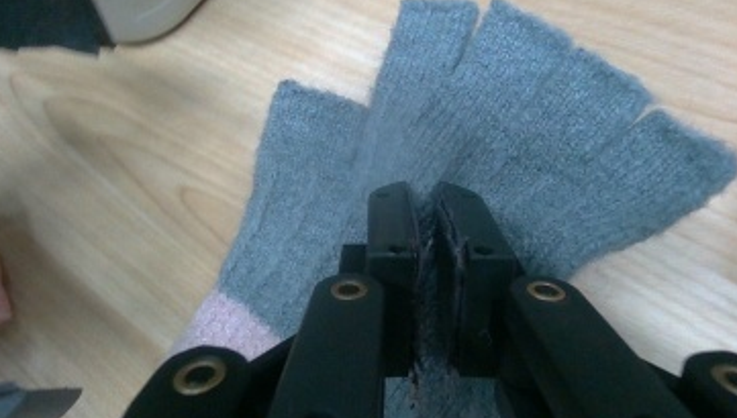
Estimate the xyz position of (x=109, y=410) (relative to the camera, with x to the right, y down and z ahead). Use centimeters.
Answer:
(-8.3, 6.5, 14.5)

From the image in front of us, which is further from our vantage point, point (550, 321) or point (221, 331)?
point (221, 331)

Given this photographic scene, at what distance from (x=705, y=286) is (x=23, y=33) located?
8.27 inches

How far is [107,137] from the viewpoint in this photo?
0.189 metres

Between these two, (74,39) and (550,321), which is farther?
(74,39)

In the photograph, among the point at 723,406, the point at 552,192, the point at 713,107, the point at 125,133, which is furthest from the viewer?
the point at 125,133

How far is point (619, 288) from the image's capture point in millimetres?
138

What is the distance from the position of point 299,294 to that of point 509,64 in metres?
0.086

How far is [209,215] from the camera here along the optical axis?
168 mm

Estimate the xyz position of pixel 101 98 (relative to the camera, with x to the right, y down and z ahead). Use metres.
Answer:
(-0.119, -0.049, 0.198)

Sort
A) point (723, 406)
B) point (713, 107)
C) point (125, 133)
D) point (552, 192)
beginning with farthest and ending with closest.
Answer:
point (125, 133) → point (713, 107) → point (552, 192) → point (723, 406)

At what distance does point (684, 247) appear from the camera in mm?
140

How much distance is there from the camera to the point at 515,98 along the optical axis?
117mm

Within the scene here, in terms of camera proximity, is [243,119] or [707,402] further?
[243,119]

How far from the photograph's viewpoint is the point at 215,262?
160mm

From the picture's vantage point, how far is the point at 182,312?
154mm

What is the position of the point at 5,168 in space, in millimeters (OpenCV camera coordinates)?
(-154, -17, 190)

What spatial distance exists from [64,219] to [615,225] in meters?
0.192

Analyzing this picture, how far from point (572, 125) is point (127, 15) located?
0.185 metres

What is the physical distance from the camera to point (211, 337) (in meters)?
0.127

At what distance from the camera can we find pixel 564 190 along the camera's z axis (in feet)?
0.345

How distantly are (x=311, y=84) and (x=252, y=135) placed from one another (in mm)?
33

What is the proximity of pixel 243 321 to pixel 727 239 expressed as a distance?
0.151m
